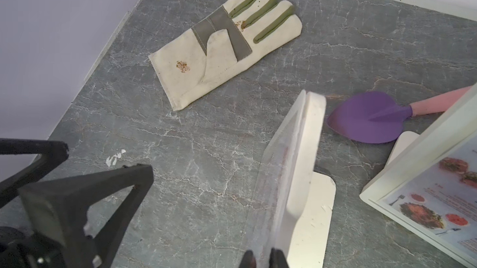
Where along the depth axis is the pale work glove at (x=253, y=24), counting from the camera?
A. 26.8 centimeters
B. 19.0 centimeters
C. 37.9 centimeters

C. 37.9 centimeters

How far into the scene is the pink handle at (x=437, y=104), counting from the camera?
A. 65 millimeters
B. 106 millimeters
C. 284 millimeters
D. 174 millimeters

C. 284 millimeters

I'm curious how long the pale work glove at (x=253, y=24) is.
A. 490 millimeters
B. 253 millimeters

B. 253 millimeters

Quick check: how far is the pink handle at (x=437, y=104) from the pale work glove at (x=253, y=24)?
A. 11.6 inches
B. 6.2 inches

A. 11.6 inches

